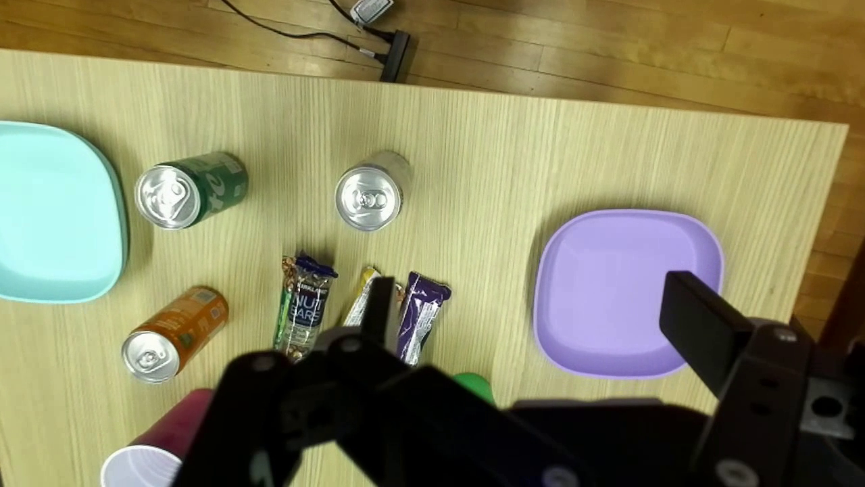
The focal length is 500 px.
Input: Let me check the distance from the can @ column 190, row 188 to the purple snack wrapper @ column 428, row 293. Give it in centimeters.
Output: About 24.5 centimeters
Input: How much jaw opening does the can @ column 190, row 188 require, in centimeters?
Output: About 5.3 centimeters
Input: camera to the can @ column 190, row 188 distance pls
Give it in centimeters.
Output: About 40.5 centimeters
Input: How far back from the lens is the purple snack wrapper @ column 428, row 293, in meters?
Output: About 0.522 meters
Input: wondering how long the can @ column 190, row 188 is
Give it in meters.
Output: About 0.105 meters
